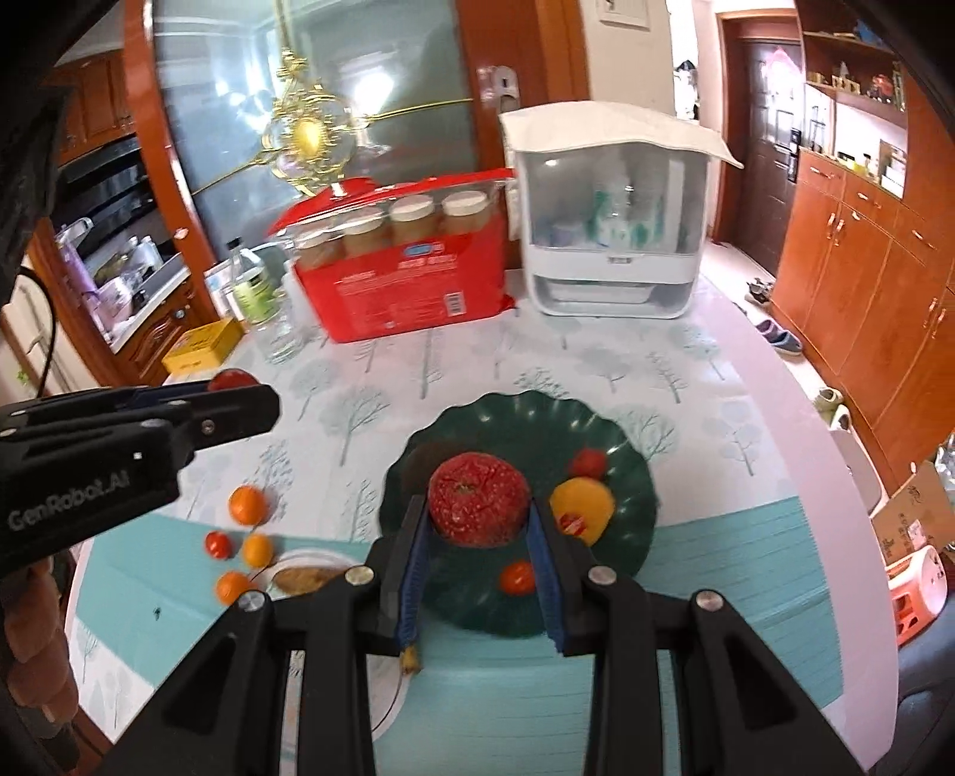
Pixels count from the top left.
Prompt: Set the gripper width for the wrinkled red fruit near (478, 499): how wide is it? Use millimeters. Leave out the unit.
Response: 32

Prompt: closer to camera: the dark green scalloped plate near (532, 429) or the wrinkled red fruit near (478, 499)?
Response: wrinkled red fruit

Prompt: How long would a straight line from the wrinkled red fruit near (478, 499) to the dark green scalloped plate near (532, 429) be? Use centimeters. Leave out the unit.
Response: 26.3

